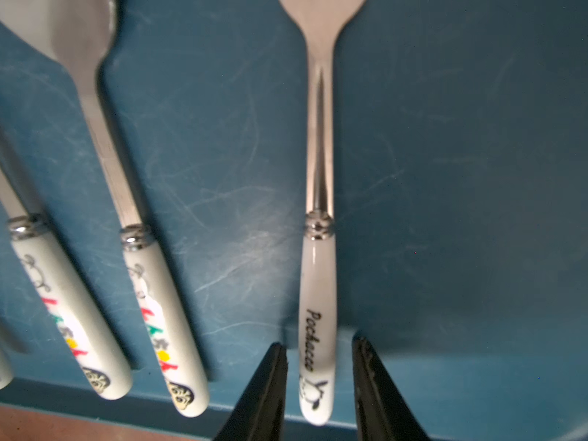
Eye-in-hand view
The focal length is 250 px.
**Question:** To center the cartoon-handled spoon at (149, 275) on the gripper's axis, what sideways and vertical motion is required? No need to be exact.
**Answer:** In the plane at right angles to the fingers, the tool must move to align with the cartoon-handled spoon at (149, 275) by 0.06m left and 0.03m up.

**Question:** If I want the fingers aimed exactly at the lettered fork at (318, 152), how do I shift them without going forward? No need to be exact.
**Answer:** Before approaching the lettered fork at (318, 152), the arm must first move 0.00m left and 0.07m up.

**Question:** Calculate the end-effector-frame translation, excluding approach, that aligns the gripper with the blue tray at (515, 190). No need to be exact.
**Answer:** In its own frame, the gripper should go toward the blue tray at (515, 190) by 0.05m right and 0.06m up.

